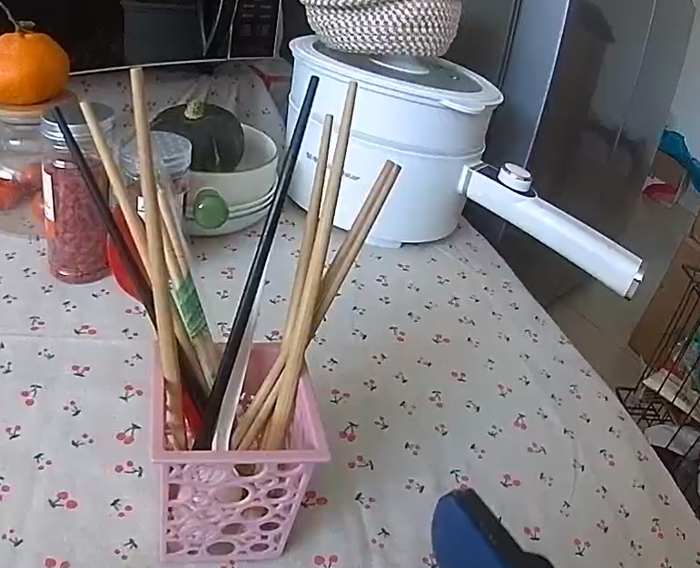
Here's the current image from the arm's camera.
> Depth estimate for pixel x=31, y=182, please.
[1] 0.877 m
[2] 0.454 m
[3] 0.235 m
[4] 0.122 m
[2] 0.454 m
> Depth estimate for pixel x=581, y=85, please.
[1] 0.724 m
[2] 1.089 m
[1] 0.724 m
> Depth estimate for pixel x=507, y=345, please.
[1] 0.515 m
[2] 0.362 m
[1] 0.515 m
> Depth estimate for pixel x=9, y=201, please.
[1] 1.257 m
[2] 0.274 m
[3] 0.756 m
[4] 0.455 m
[4] 0.455 m
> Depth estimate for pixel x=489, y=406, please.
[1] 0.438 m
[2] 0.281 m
[1] 0.438 m
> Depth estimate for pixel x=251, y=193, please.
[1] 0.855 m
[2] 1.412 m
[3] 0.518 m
[3] 0.518 m
